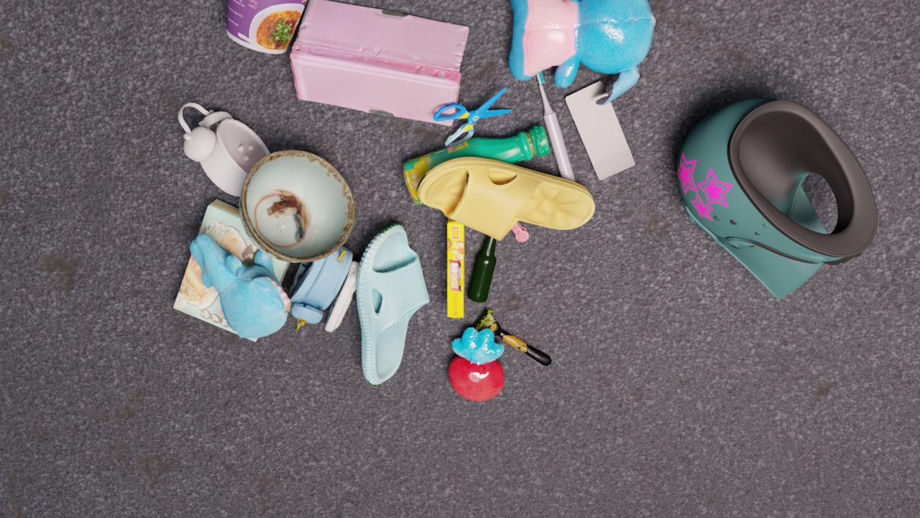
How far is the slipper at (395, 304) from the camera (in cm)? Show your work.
Edge pixels: (383, 230), (395, 372)
Actual size across the view ≈ 22.1 cm
Size in pixels = √((395 - 383)² + (372 - 230)²) = 143 px
Focal length ≈ 660 px
Depth = focal length · actual size / size in pixels = 660 · 22.1 / 143 = 102.0 cm
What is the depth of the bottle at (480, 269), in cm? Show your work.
Edge pixels: (491, 237), (476, 302)
Actual size across the view ≈ 10.3 cm
Size in pixels = √((491 - 476)² + (302 - 237)²) = 67 px
Depth = focal length · actual size / size in pixels = 660 · 10.3 / 67 = 101.5 cm
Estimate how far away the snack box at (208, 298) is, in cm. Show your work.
Edge pixels: (233, 205), (188, 315)
Actual size across the view ≈ 18.9 cm
Size in pixels = √((233 - 188)² + (315 - 205)²) = 119 px
Depth = focal length · actual size / size in pixels = 660 · 18.9 / 119 = 104.8 cm
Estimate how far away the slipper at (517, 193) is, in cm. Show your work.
Edge pixels: (422, 179), (585, 223)
Actual size across the view ≈ 23.8 cm
Size in pixels = √((585 - 422)² + (223 - 179)²) = 169 px
Depth = focal length · actual size / size in pixels = 660 · 23.8 / 169 = 92.9 cm
